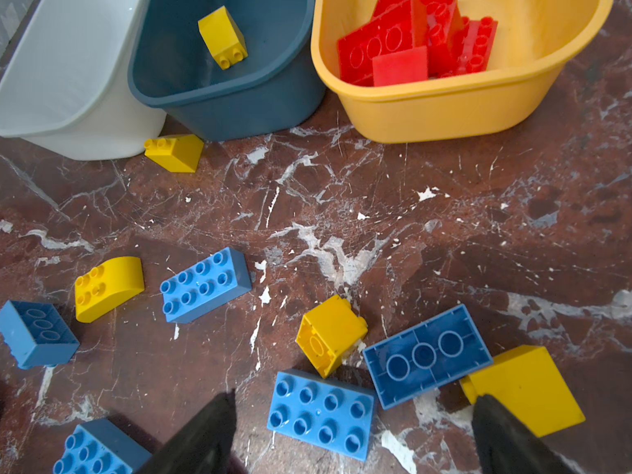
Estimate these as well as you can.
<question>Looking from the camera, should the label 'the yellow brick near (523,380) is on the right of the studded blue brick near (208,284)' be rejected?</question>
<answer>no</answer>
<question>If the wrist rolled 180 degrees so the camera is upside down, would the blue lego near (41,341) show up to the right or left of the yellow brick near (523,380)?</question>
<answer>right</answer>
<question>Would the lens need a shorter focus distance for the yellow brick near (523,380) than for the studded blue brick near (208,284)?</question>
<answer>yes</answer>
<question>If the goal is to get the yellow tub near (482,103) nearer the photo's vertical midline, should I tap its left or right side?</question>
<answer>right</answer>
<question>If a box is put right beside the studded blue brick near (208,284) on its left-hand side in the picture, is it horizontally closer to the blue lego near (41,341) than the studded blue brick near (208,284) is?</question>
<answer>yes</answer>
